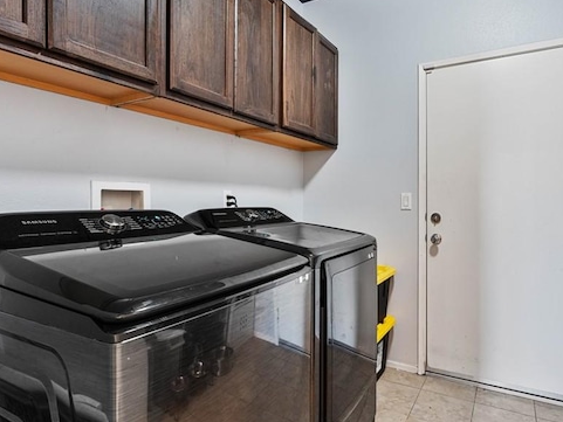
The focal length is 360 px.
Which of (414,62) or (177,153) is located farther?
(414,62)

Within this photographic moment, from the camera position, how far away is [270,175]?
248cm

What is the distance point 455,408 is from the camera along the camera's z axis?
1.96 meters

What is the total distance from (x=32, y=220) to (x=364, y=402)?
1.56m

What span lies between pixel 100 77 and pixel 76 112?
0.30 metres

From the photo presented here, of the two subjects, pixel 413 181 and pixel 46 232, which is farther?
pixel 413 181

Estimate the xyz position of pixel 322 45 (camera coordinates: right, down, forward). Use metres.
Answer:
(0.29, -1.15, 2.41)

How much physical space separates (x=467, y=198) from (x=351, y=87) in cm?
115

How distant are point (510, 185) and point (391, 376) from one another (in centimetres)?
145

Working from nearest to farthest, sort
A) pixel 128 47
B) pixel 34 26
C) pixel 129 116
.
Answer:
pixel 34 26 → pixel 128 47 → pixel 129 116

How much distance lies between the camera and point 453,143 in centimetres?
220

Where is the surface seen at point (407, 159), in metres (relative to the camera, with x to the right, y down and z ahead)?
(0.87, -0.36, 2.37)

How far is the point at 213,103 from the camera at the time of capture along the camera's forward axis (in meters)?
1.59

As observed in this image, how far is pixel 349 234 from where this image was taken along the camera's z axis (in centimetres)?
179

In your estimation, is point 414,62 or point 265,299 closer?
point 265,299

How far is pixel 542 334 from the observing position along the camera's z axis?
6.48ft

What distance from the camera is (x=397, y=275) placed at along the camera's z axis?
2.44 m

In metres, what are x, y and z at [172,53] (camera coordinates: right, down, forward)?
(-0.41, -0.60, 1.38)

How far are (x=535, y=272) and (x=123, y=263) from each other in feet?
7.13

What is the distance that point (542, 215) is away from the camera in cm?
195

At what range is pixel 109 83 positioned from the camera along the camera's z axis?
1253mm

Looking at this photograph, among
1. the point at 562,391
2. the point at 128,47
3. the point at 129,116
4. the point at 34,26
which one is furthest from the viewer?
the point at 562,391

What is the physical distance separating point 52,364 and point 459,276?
84.7 inches
